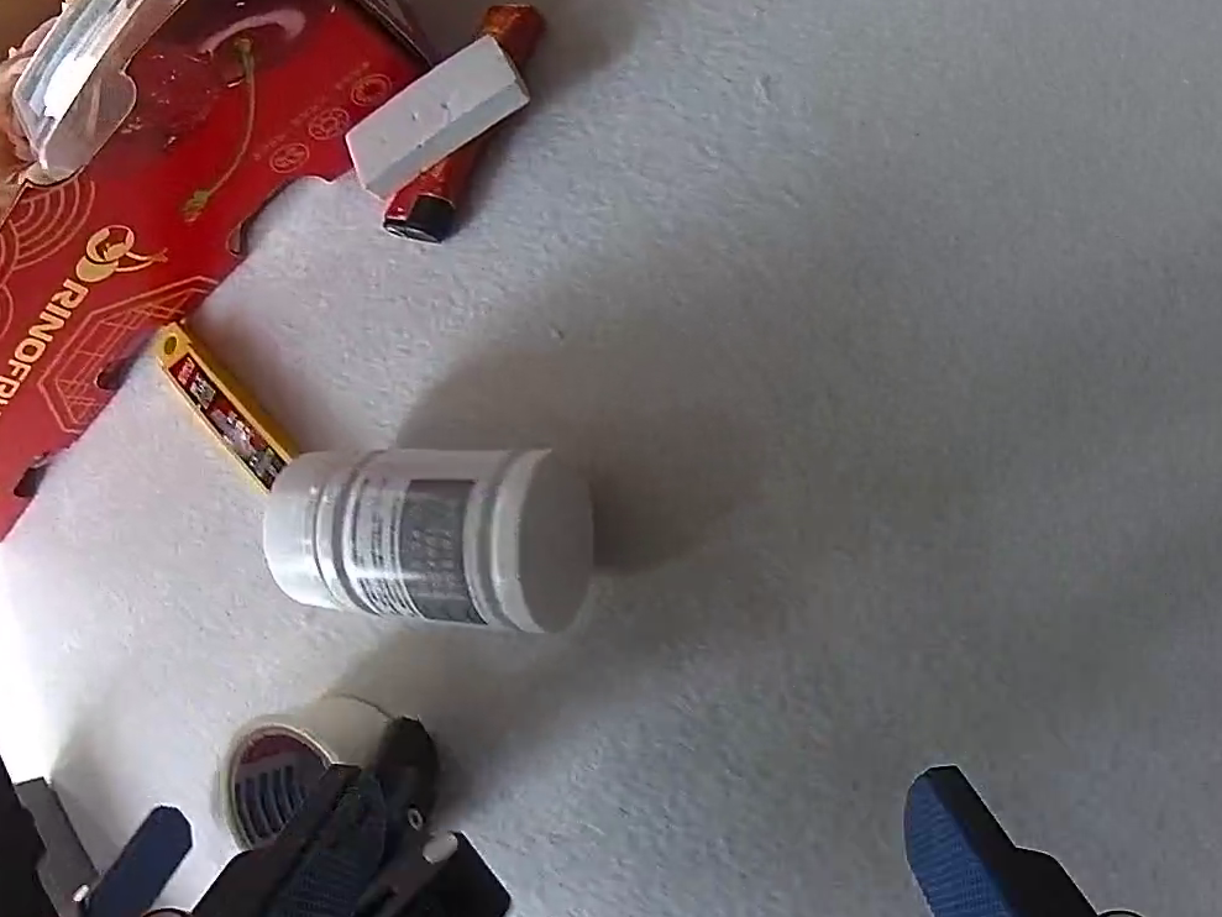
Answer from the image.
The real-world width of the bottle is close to 3.7 centimetres.
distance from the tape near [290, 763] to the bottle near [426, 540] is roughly 7.4 centimetres
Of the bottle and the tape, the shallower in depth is the bottle.
